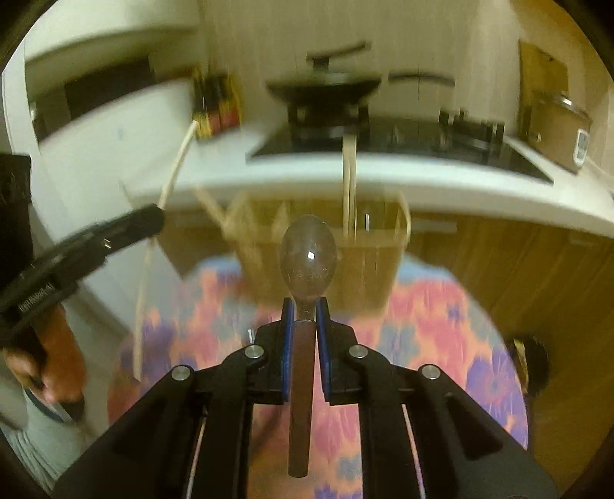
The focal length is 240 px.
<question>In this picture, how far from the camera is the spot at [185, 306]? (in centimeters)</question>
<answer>about 34.7 centimeters</answer>
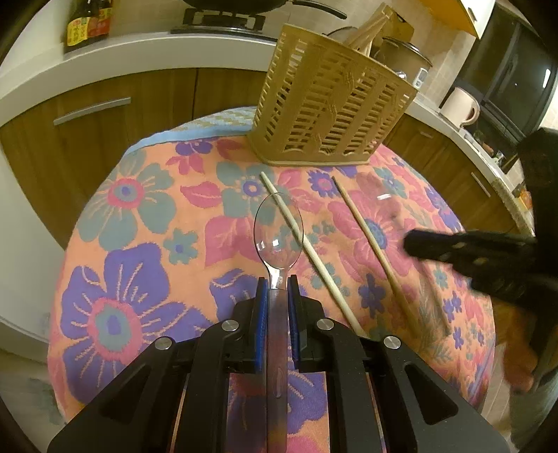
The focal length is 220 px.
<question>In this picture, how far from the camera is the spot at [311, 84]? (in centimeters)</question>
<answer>about 15.6 centimeters</answer>
